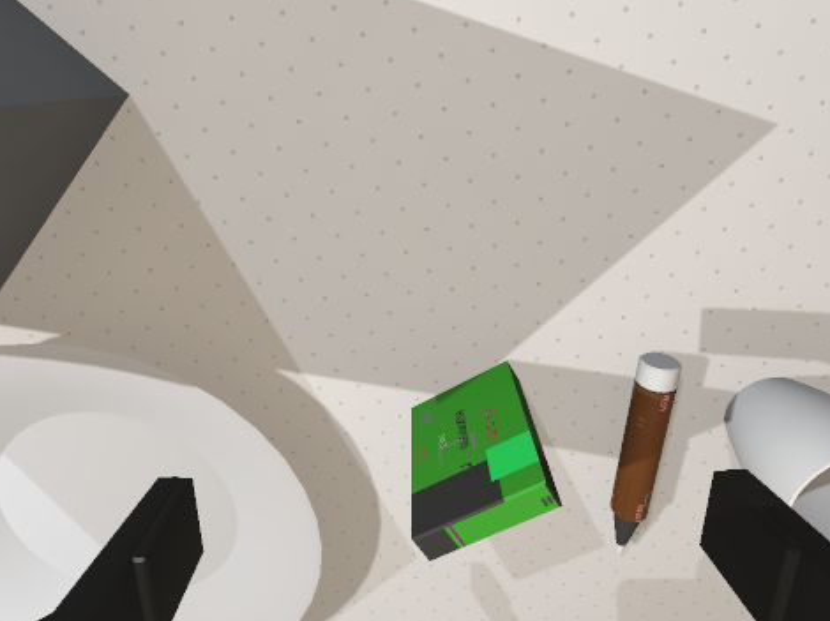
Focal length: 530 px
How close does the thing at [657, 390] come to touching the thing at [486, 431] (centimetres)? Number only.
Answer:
4.6
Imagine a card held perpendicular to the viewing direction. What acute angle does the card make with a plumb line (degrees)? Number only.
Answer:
65
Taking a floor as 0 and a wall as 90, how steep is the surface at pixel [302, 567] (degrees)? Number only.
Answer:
24
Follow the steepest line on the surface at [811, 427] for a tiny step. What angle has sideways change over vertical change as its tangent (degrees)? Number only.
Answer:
6
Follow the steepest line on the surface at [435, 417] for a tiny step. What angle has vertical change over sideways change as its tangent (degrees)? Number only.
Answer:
90
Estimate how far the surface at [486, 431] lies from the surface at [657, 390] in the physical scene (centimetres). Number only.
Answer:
7.4
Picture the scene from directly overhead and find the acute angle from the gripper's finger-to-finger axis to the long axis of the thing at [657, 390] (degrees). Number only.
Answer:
90
